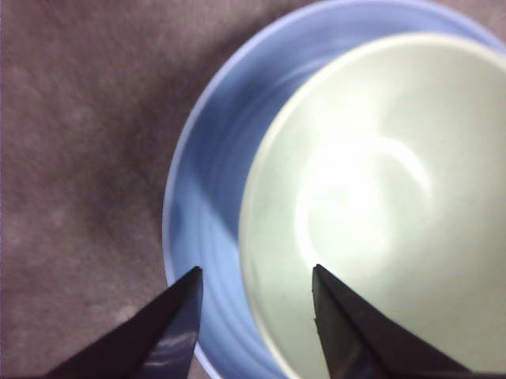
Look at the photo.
- Does the bowl seen at x=372, y=204 need moving right or left to be centred horizontally in the frame?
- left
- Which lateral direction in the image, right or left, should the plate seen at x=205, y=198 be shifted to align with the gripper?
- right
